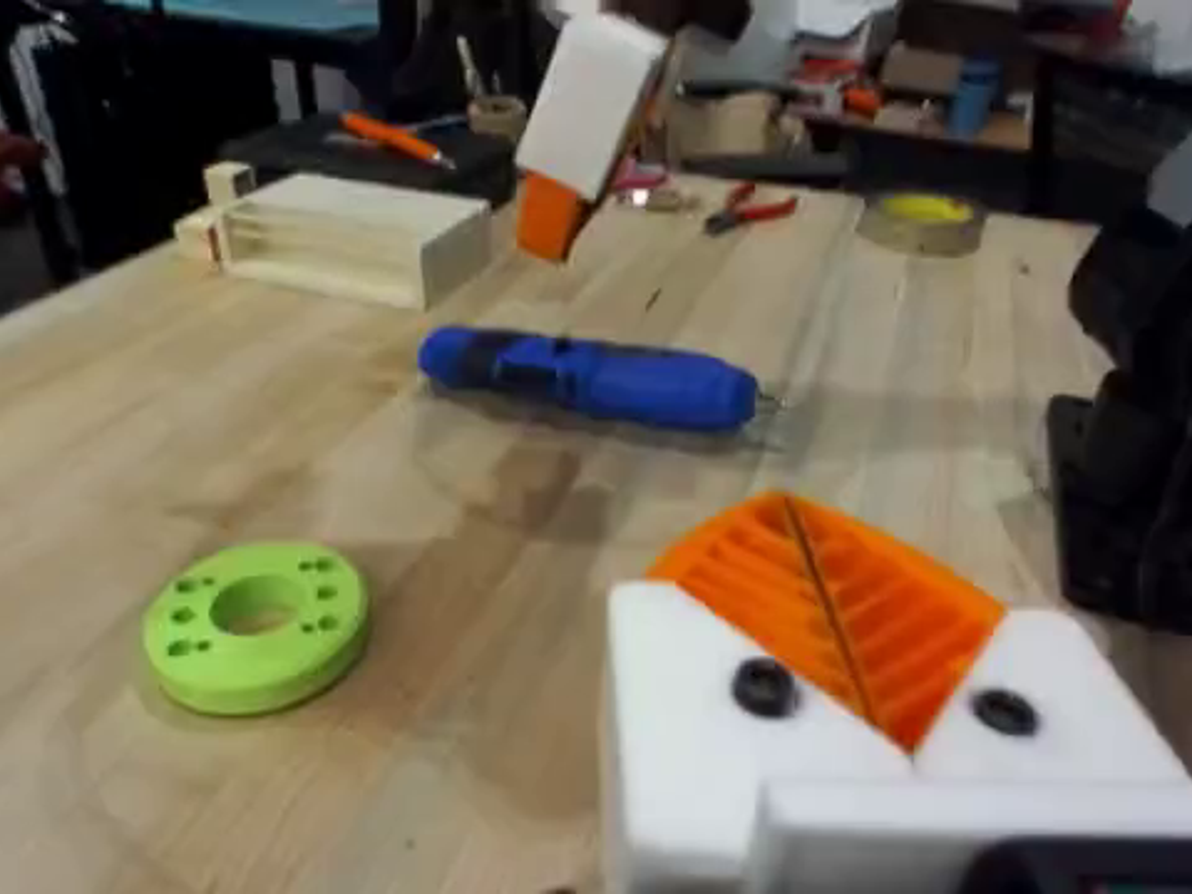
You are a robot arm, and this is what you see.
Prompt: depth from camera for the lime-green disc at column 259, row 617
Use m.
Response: The lime-green disc at column 259, row 617 sits about 0.393m away.

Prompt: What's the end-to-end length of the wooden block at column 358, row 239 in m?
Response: Roughly 0.211m.

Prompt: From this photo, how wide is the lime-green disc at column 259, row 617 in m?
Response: Probably around 0.087m.

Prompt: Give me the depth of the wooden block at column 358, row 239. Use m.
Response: It's about 0.683m away.

